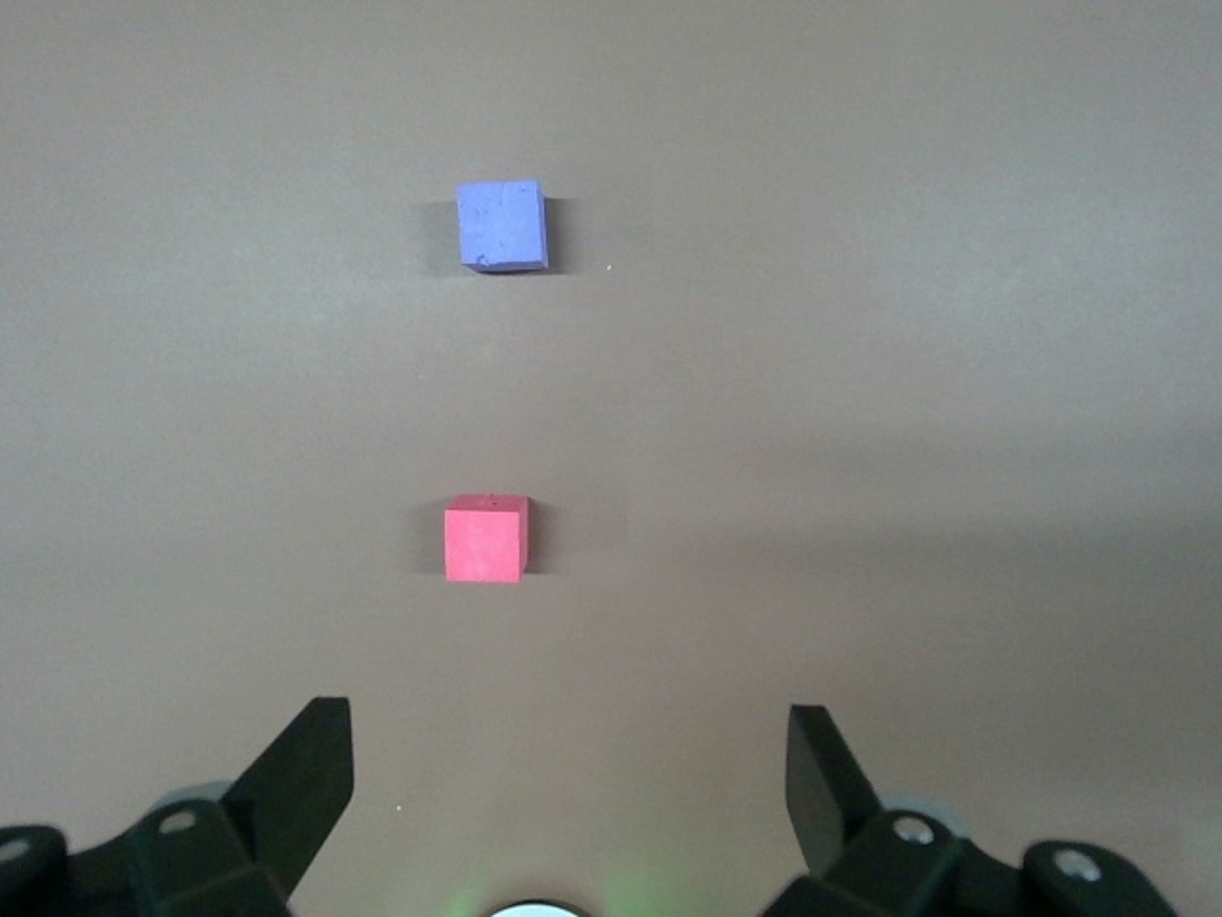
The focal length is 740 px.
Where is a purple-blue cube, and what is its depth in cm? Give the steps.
Pixel: (505, 230)
Edge pixels: (456, 229), (546, 224)
Span in pixels = sqrt((546 - 456)^2 + (229 - 224)^2) = 90 px
Physical span: about 6.7 cm
Depth = focal length * physical span / span in pixels = 740 * 6.7 / 90 = 55.1 cm
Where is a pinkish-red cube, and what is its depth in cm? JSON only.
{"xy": [485, 539], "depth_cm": 59.3}
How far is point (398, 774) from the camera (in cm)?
68.5
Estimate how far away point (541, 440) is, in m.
0.64
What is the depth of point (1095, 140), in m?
0.60
